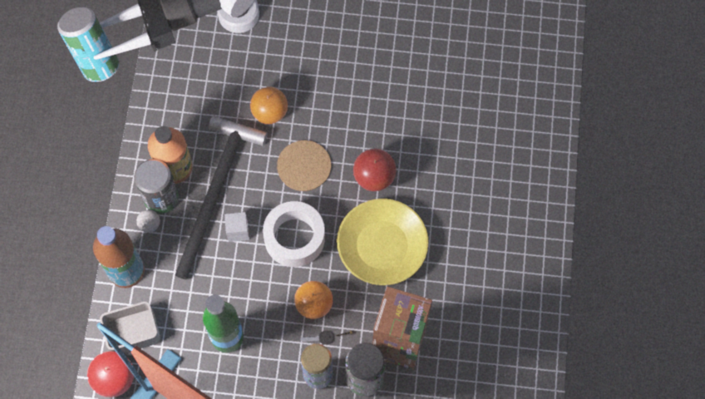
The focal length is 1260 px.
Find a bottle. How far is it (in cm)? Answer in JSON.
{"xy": [118, 257], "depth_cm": 219.0}
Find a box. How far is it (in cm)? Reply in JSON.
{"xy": [401, 327], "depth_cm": 210.2}
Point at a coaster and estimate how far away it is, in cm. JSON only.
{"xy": [303, 165], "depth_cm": 241.7}
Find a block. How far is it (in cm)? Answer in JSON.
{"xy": [236, 227], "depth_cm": 232.2}
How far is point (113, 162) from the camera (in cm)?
323.1
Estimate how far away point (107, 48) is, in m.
2.146
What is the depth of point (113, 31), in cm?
336.1
